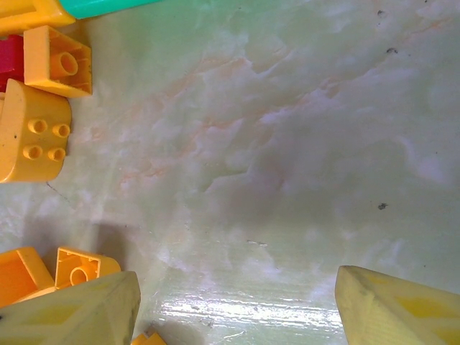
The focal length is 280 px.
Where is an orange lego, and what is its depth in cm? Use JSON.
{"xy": [56, 60], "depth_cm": 16.1}
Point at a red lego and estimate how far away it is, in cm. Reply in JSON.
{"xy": [11, 47], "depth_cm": 16.5}
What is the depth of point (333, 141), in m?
0.136
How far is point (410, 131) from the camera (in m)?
0.126
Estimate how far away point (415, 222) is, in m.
0.125
